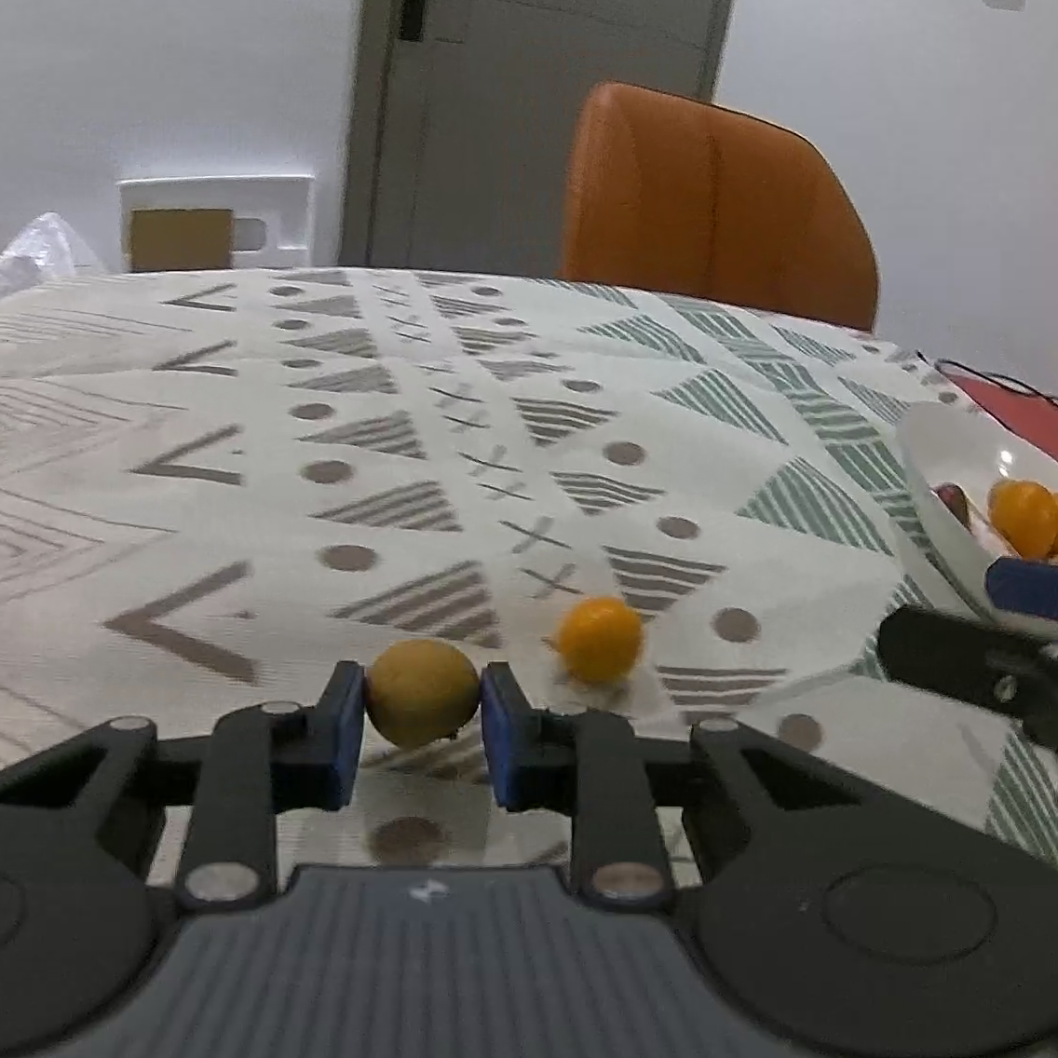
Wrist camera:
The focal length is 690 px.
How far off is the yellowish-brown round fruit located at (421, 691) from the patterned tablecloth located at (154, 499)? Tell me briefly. Around 139 mm, point to point.
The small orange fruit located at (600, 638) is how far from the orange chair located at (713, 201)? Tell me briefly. About 732 mm, straight-line.
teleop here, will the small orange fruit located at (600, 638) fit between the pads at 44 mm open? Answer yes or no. Yes.
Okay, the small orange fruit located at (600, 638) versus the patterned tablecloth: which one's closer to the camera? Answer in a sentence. The small orange fruit is closer to the camera.
